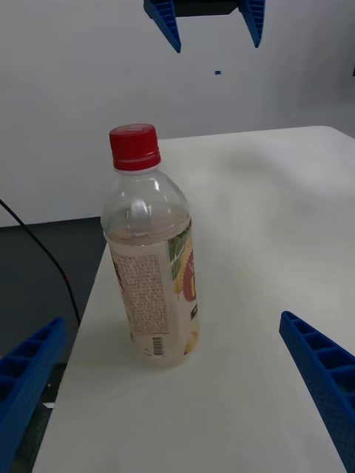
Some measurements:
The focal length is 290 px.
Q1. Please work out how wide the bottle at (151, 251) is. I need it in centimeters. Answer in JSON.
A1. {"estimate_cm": 6.2}

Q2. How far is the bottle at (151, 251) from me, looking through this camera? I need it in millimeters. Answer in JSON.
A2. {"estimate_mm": 201}

